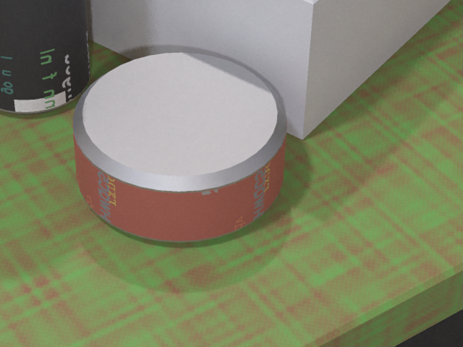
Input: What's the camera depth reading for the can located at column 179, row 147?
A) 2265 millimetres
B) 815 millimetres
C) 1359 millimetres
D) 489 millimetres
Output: D
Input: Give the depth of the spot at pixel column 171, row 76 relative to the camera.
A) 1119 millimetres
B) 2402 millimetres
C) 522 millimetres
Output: C
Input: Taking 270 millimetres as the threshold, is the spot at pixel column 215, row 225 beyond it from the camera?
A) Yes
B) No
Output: A
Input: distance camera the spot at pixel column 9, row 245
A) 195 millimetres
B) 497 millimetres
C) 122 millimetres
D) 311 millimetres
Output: B
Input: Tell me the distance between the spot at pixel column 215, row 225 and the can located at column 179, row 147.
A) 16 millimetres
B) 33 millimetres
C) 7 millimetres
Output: B
